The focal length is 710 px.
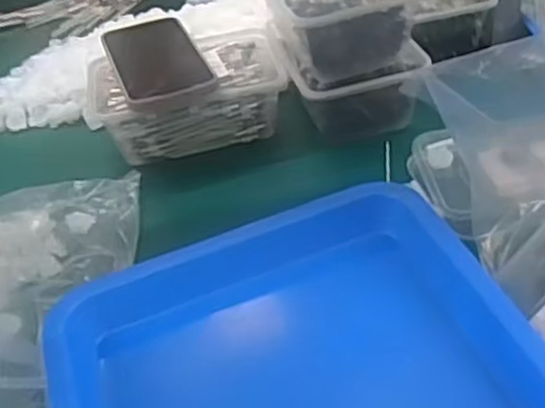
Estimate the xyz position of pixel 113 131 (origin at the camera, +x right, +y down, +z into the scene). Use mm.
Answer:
(-136, -62, 627)

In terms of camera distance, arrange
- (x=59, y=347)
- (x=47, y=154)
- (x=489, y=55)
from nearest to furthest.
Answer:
(x=489, y=55) → (x=59, y=347) → (x=47, y=154)

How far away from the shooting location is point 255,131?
656 millimetres

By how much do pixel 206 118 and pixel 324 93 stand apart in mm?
107

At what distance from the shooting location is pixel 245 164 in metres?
0.652

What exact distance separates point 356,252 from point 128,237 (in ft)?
0.594

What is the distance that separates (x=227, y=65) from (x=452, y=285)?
1.016 ft

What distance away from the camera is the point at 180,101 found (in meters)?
0.609

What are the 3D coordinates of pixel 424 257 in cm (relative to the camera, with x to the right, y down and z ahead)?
(10.2, 3.6, 46.4)

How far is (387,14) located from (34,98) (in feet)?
1.201

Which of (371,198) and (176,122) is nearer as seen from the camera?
(371,198)

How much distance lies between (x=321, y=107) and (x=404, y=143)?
3.27 inches

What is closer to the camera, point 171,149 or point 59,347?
point 59,347

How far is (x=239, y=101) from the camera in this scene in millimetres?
625

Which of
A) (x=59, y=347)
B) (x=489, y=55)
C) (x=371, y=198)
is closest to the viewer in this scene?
(x=489, y=55)

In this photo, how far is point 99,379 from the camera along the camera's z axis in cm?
42.8

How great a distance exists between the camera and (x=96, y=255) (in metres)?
0.544

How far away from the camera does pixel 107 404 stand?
0.416 m

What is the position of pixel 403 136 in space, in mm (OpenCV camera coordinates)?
(116, -60, 622)

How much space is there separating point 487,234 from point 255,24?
0.372 m

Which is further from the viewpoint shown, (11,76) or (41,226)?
(11,76)

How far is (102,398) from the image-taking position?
0.419m

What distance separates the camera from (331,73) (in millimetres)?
604
